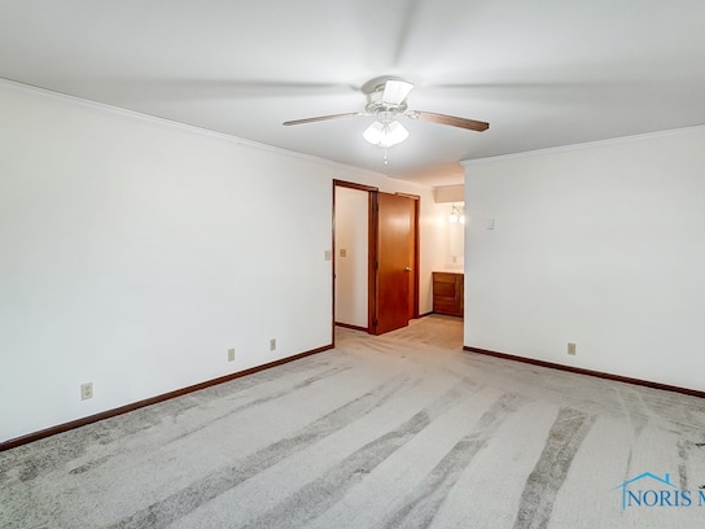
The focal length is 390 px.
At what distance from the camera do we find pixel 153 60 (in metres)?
2.04

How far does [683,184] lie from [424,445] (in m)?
3.13

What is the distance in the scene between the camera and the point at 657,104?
2.72 meters

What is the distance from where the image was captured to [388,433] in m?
2.64

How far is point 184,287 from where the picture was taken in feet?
10.7

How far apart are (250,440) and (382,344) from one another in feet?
8.60

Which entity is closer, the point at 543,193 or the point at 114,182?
the point at 114,182

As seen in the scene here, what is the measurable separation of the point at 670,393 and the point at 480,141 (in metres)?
2.76

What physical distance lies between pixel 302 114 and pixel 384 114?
783 mm

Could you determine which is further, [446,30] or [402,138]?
[402,138]

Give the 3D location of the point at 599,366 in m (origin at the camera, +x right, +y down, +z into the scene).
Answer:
(2.40, 0.99, 3.81)

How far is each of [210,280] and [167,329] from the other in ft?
1.81

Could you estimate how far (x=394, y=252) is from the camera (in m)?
5.63

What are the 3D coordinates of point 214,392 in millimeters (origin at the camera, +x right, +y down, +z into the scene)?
(-1208, 1113, 3334)

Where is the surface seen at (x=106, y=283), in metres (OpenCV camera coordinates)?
(-1.81, 0.14, 2.80)

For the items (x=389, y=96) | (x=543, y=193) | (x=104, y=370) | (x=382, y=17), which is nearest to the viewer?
(x=382, y=17)

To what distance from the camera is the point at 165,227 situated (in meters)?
3.12

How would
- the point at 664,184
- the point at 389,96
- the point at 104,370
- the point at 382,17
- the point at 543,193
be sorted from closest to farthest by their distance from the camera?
the point at 382,17, the point at 389,96, the point at 104,370, the point at 664,184, the point at 543,193

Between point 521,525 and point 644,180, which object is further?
point 644,180

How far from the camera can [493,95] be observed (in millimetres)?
2505

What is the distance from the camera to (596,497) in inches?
79.2

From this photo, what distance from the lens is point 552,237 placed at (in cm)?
404

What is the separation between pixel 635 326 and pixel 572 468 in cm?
199
